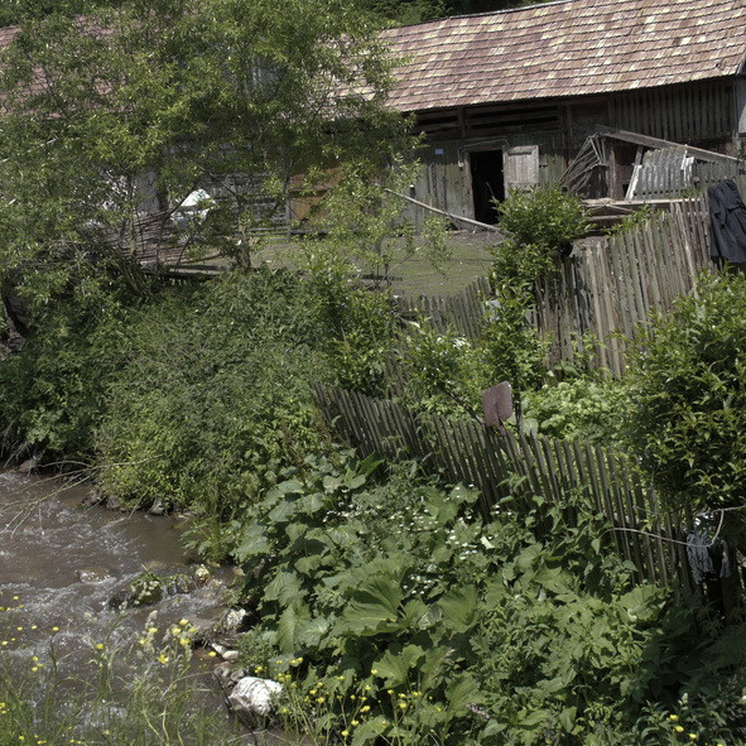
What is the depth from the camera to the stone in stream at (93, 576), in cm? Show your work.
Opposite edges: (75, 575), (110, 575)
Physical size across the view ≈ 29.0 cm
Size in the image = 110 − 75 = 35 px
Focal length ≈ 1070 px
Distance = focal length × physical size ÷ size in the image = 1070 × 29.0 ÷ 35 = 886.6 cm
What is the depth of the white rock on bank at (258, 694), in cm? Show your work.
Opposite edges: (230, 690), (278, 701)
Physical size across the view ≈ 28.9 cm
Size in the image = √((278 − 230)² + (701 − 690)²) = 49 px
Distance = focal length × physical size ÷ size in the image = 1070 × 28.9 ÷ 49 = 631.1 cm
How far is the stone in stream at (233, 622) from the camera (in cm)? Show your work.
Opposite edges: (219, 622), (248, 622)
Physical size across the view ≈ 20.5 cm
Size in the image = 248 − 219 = 29 px
Distance = focal length × physical size ÷ size in the image = 1070 × 20.5 ÷ 29 = 756.4 cm
